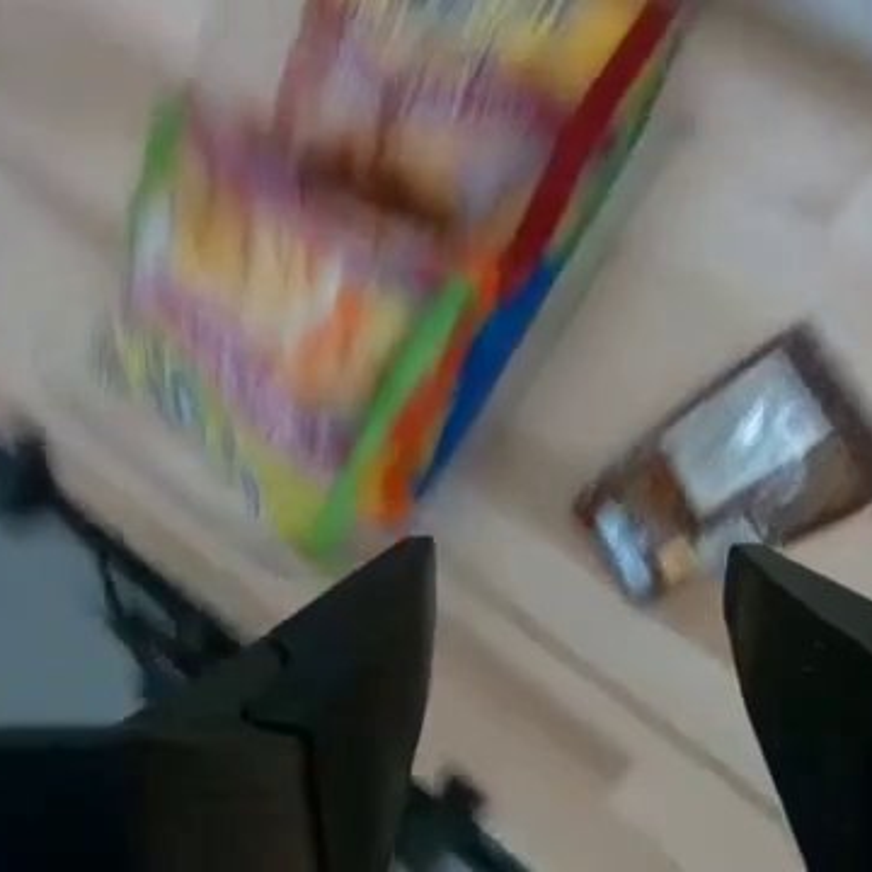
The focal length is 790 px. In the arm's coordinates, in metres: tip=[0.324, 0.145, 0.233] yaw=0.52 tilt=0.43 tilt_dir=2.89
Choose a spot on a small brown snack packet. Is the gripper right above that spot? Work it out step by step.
Small brown snack packet: pixel (766, 459)
Spot straight below the gripper: (712, 449)
Gap right in the image ≈ 0.022 m
Gap up in the image ≈ -0.003 m
Image right, in the arm's axes = (cos(yaw), sin(yaw)) = (cos(0.52), sin(0.52)) = (0.868, 0.497)
Image up, in the arm's axes = (-sin(yaw), cos(yaw)) = (-0.497, 0.868)
Move = gap right · image right + gap up · image up = 0.022 · (0.868, 0.497) + (-0.003) · (-0.497, 0.868) = (0.021, 0.008) m
New position = tip + move = (0.324, 0.145) + (0.021, 0.008) = (0.345, 0.153) m
Length of the move = √(0.021² + 0.008²) = 0.022 m
Lined up (within 0.02 m)? 0.022 ≥ 0.02, so no
